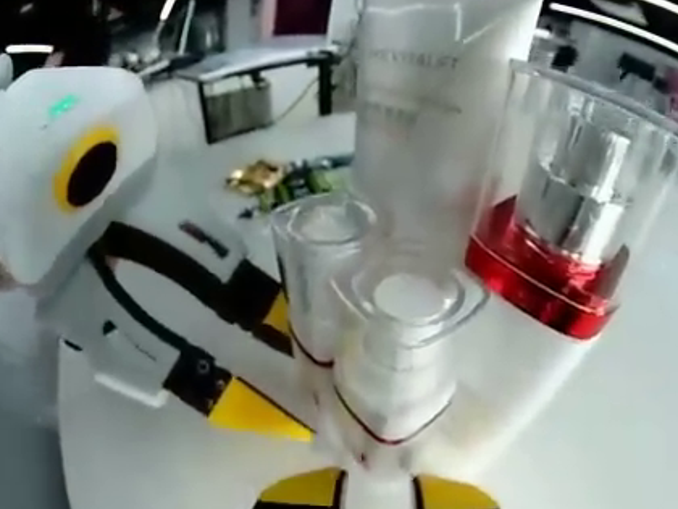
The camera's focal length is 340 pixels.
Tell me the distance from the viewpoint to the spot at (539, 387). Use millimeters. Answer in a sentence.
In camera coordinates, the spot at (539, 387) has a depth of 72 millimetres.

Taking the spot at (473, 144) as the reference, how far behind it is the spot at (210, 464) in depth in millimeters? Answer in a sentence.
Subtracting the depth of the spot at (473, 144) from that of the spot at (210, 464) gives 67 millimetres.

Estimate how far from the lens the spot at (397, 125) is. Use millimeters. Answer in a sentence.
The depth of the spot at (397, 125) is 92 millimetres.

